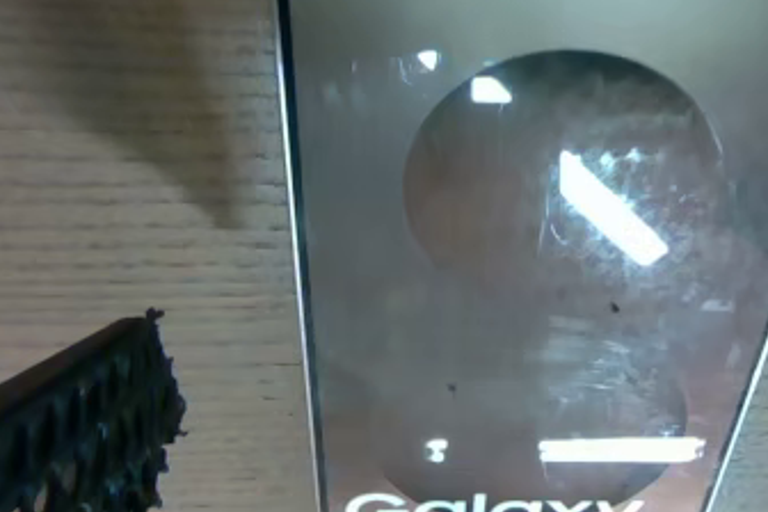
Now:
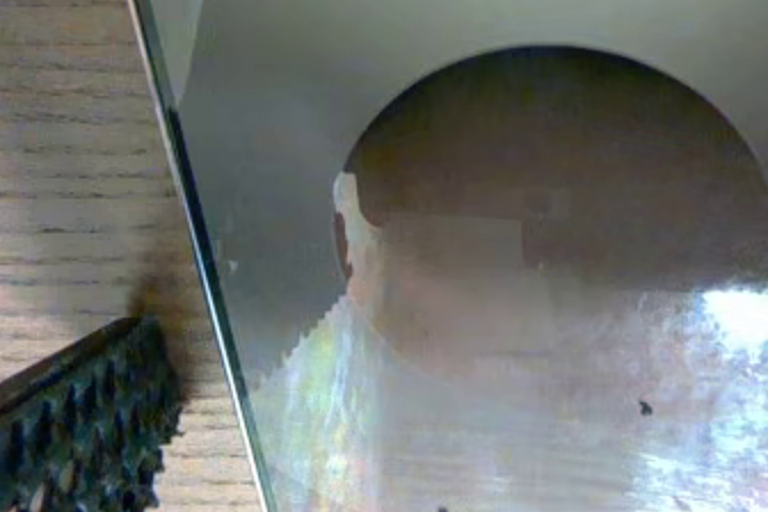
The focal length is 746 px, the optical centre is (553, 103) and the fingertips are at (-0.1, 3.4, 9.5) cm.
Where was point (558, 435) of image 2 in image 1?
[548, 327]
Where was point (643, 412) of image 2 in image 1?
[612, 311]
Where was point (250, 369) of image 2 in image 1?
[318, 273]
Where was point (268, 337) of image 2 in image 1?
[340, 251]
